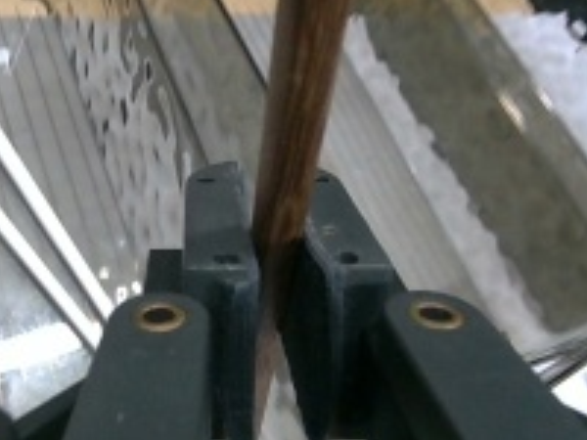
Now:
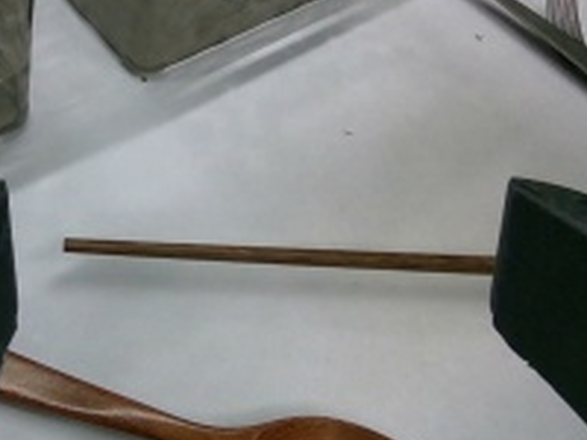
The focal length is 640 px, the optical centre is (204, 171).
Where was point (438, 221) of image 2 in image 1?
out of view
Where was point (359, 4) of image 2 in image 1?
hidden
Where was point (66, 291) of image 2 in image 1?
out of view
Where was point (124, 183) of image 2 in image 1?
out of view
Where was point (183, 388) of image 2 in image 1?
out of view
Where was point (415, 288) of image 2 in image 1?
out of view
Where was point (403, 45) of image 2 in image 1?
out of view
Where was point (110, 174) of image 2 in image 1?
out of view
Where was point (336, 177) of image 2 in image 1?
out of view
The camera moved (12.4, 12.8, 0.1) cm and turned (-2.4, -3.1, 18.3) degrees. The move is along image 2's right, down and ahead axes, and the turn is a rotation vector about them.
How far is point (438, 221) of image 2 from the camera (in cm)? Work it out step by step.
Same point in image 1: out of view, so can't triangulate
Depth ≈ 26.1 cm
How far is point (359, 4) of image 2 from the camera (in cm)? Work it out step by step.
Same point in image 1: hidden, so can't triangulate
Depth ≈ 32.8 cm
